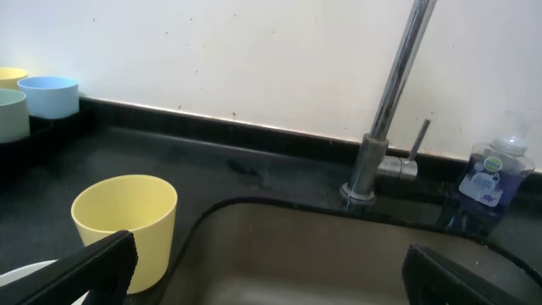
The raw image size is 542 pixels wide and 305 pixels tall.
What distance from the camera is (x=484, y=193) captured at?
42.5 cm

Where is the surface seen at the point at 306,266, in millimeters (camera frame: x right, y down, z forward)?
(46, 138, 344)

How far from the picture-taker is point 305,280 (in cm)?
33.0

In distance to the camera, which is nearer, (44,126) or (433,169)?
(44,126)

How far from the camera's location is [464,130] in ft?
1.582

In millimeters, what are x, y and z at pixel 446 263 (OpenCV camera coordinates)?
(50, 31, 78)

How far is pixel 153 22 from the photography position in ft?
1.440

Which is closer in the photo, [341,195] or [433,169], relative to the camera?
[341,195]

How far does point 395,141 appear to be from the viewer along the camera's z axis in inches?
19.73

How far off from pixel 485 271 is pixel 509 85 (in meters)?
0.297

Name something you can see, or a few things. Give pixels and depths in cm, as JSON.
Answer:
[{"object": "blue soap bottle", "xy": [490, 177], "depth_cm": 41.4}]

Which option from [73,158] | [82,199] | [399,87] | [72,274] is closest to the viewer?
[72,274]

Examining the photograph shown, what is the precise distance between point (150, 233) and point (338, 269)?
9.32 inches

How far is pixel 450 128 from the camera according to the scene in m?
0.483

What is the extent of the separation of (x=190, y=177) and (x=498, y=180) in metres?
0.458

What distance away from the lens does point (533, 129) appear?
474mm

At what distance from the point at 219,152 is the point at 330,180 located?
7.68 inches

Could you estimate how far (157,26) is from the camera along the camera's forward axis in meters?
0.441
